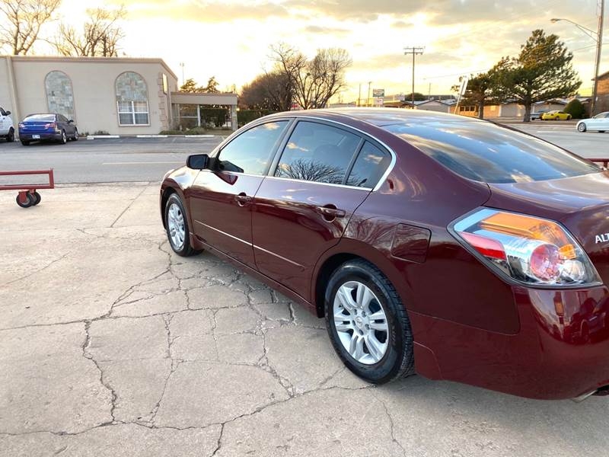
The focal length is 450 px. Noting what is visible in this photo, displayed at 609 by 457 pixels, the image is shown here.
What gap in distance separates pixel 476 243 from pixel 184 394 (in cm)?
185

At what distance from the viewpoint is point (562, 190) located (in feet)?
7.43

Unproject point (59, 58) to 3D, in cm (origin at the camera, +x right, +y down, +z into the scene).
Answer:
(-1557, -1082, 2833)

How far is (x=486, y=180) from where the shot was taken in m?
2.29

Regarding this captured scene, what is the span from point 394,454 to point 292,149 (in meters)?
2.15

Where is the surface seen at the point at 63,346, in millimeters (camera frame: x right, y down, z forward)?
(-1712, 836, 3164)

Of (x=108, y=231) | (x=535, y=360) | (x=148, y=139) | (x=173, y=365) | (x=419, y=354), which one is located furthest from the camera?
(x=148, y=139)

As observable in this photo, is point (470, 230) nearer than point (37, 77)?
Yes

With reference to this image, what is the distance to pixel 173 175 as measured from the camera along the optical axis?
195 inches

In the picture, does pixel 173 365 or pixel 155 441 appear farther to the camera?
pixel 173 365

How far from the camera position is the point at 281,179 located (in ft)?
10.9

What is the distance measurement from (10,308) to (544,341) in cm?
402

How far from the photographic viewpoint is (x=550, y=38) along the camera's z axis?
55719mm

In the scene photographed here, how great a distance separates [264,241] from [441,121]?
1573 mm

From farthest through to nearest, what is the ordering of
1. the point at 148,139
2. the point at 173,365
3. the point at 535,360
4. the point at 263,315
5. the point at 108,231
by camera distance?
the point at 148,139
the point at 108,231
the point at 263,315
the point at 173,365
the point at 535,360

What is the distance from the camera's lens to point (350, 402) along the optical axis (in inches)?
101

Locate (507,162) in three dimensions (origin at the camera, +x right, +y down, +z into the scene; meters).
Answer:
(1.18, -0.38, 2.60)

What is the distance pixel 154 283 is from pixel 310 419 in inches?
96.8

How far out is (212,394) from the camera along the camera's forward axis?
8.62ft

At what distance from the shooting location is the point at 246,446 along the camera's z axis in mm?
2217

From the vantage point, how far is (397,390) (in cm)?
268

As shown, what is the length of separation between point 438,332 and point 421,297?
190mm

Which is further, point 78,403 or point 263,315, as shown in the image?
point 263,315
